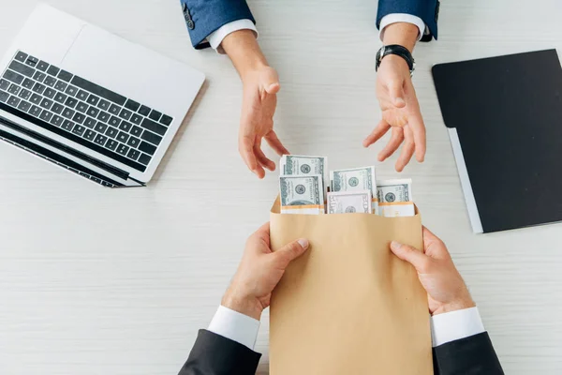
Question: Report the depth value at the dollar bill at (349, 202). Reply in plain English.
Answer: The distance between the lens and the dollar bill at (349, 202) is 95.9 cm.

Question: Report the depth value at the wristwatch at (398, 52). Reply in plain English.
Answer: The distance between the lens and the wristwatch at (398, 52) is 111.1 cm.

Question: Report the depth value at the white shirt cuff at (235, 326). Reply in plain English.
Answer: The distance between the lens and the white shirt cuff at (235, 326) is 95.0 cm.

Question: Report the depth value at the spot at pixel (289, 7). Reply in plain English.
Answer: The distance between the lens and the spot at pixel (289, 7) is 119.9 cm.

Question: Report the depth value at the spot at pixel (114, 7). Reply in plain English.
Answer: The distance between the lens and the spot at pixel (114, 7) is 117.9 cm.

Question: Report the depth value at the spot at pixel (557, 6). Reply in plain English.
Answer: The distance between the lens and the spot at pixel (557, 6) is 119.8 cm.

